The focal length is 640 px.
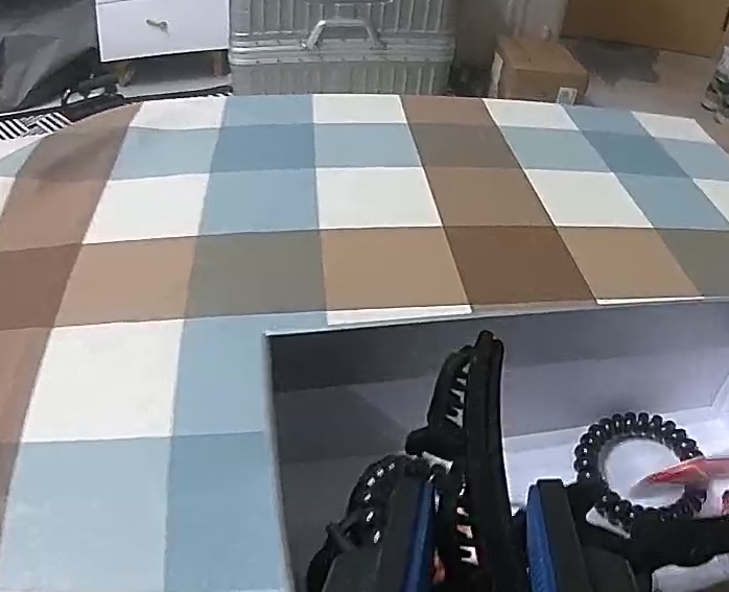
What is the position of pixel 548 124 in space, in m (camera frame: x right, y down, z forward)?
(0.134, -0.130, 0.454)

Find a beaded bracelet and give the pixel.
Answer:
[641,465]

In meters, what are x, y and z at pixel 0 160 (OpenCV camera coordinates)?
(-0.245, -0.092, 0.372)

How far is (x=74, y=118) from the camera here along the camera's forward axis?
1.439 meters

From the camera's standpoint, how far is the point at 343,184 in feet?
1.217

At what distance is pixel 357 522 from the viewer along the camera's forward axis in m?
0.147

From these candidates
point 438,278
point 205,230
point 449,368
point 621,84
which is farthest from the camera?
point 621,84

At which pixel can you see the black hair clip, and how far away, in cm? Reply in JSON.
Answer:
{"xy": [479, 465], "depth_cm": 11.9}

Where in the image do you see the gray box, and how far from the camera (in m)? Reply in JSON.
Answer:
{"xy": [312, 465], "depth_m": 0.216}

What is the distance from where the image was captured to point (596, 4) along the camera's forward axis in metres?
1.945

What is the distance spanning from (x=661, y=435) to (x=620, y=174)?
0.757 feet

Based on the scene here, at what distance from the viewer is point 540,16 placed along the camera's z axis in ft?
4.845

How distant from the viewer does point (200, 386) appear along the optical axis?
251 millimetres

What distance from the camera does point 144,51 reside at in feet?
4.874

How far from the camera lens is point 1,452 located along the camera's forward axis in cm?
22.0

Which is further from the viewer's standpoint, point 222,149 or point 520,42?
point 520,42

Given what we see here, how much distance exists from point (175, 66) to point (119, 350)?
149.9 centimetres

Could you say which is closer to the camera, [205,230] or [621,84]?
[205,230]

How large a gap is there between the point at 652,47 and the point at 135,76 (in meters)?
1.749

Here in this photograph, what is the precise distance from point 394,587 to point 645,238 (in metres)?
0.316
